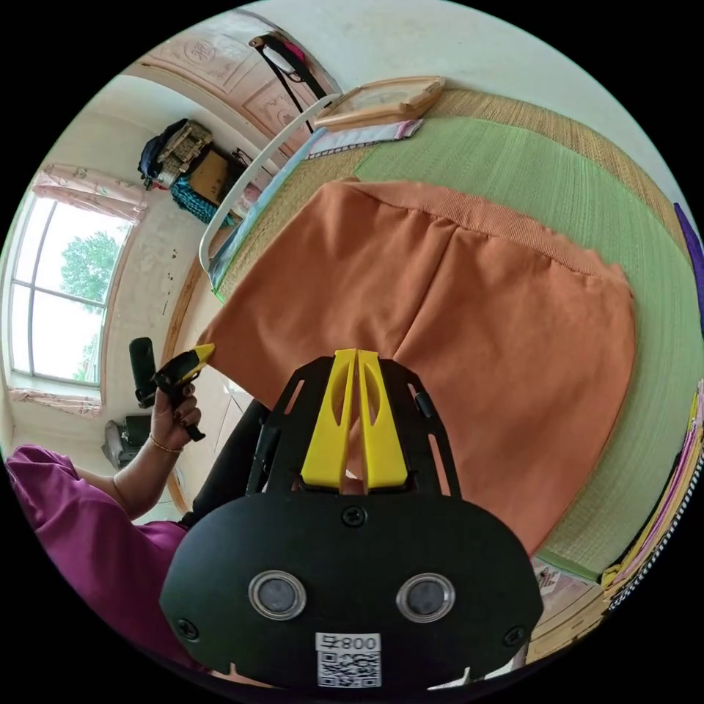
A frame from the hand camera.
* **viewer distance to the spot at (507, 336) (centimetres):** 19.0
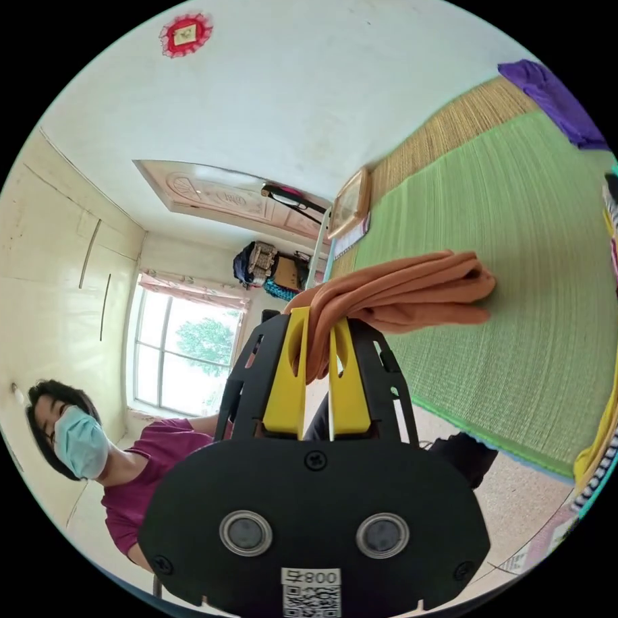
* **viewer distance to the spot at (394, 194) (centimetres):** 62.5
